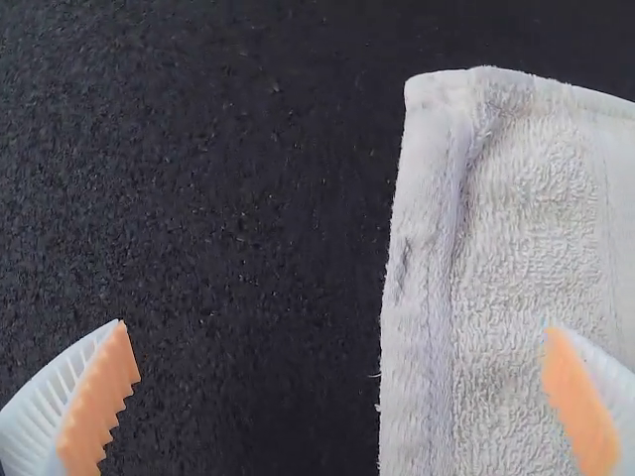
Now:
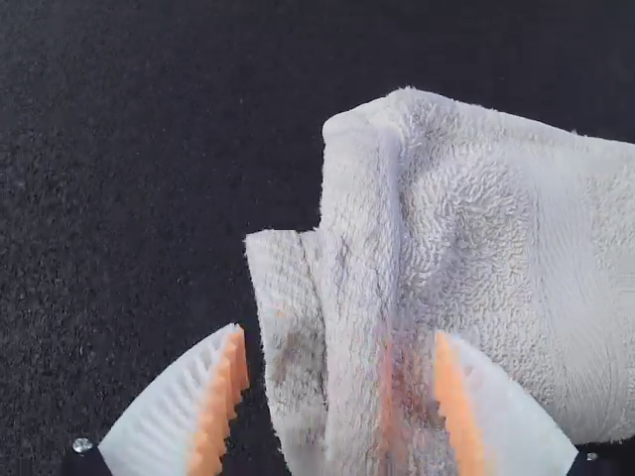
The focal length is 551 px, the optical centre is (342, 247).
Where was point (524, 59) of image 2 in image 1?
out of view
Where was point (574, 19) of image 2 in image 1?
out of view
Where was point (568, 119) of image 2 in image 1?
out of view
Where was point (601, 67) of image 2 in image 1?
out of view
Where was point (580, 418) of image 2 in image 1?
out of view
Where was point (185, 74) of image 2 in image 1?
out of view
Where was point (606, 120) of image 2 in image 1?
out of view
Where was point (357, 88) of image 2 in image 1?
out of view
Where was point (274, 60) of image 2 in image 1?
out of view
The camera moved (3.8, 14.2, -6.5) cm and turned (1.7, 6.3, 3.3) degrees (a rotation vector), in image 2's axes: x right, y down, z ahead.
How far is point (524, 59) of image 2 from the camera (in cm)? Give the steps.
Match in image 1: out of view, so can't triangulate
Estimated depth ≈ 20.0 cm
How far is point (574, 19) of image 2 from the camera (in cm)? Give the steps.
Match in image 1: out of view, so can't triangulate
Estimated depth ≈ 21.4 cm
